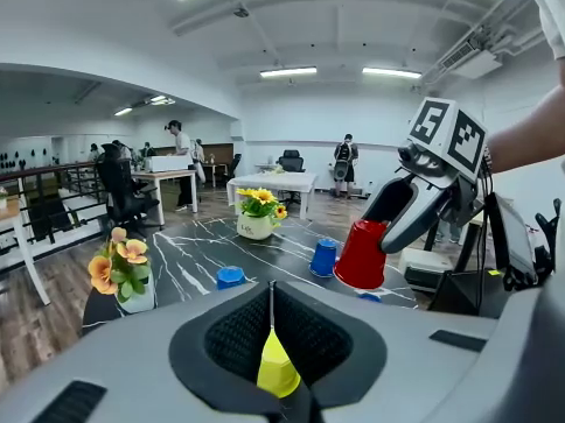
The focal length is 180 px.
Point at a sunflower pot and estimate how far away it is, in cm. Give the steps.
Pixel: (252, 227)
Endpoints: (237, 225), (273, 228)
Size in pixels = sqrt((273 - 237)^2 + (228 - 225)^2) = 36 px
Physical size: about 12.7 cm
Depth = focal length * physical size / size in pixels = 180 * 12.7 / 36 = 63.5 cm
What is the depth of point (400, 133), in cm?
405.5
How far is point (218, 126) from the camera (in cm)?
537.6
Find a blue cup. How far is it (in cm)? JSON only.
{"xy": [325, 255], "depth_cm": 40.9}
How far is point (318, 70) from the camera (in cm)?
399.6
